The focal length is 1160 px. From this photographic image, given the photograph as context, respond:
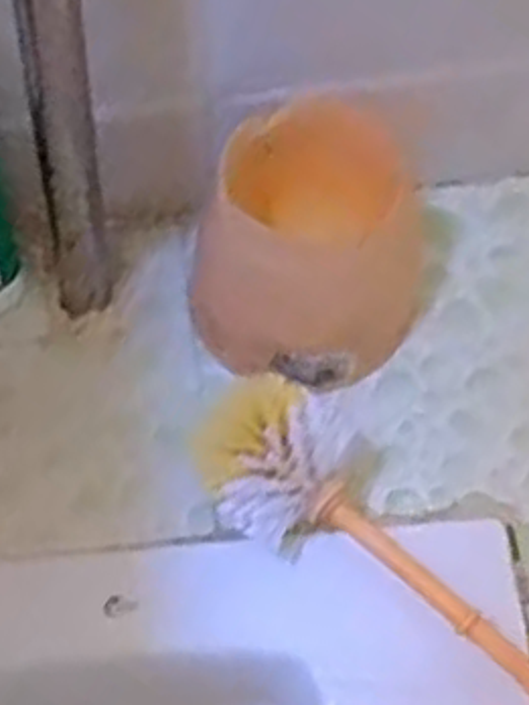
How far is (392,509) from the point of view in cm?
64.2

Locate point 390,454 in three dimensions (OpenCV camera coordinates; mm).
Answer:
(71, 58, 658)

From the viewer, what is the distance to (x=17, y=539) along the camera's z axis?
62.2 centimetres

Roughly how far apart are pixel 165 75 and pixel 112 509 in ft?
0.777

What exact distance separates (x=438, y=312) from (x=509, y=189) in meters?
0.107

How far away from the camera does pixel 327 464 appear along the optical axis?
588 mm

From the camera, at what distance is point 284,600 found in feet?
1.997

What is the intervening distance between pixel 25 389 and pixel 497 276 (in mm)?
294

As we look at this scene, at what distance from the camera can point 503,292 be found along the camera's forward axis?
2.359 ft

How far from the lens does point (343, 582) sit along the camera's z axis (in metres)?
0.614

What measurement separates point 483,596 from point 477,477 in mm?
72

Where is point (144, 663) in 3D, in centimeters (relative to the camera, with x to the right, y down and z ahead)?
(-6.4, 16.7, 60.7)

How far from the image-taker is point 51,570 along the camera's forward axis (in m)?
0.619

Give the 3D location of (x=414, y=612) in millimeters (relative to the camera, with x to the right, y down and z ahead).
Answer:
(80, 138, 604)

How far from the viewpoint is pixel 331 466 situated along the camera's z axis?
587 millimetres

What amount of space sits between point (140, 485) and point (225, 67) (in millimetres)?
231

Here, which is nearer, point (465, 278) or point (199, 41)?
point (199, 41)

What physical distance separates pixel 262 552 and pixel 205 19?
0.921 feet

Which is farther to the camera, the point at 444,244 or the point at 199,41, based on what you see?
the point at 444,244

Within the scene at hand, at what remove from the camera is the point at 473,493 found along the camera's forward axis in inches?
25.37

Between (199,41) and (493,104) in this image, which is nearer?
(199,41)
